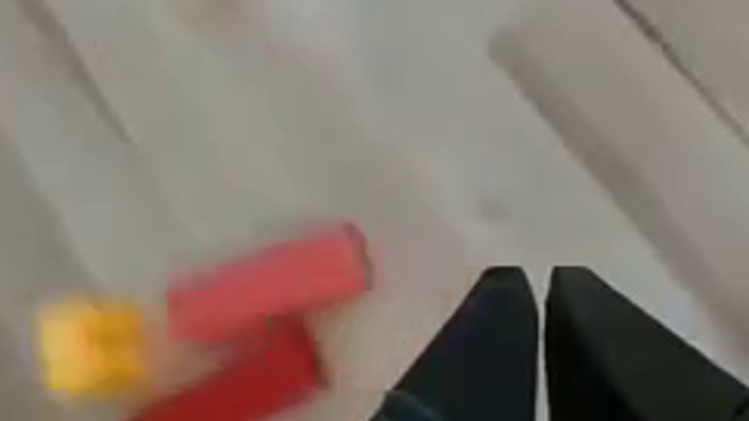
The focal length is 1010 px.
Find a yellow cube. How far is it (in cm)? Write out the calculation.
Location: (88, 329)
Opposite edges: (40, 353), (141, 341)
Size in the image = √((141 − 40)² + (353 − 341)²) = 102 px
Actual size ≈ 3.5 cm
Depth = focal length × actual size / size in the image = 1010 × 3.5 / 102 = 34.7 cm
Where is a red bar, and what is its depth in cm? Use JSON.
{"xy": [273, 373], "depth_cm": 34.9}
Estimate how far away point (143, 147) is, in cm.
39.7
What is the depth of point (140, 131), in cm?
39.9
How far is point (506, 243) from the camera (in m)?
0.342
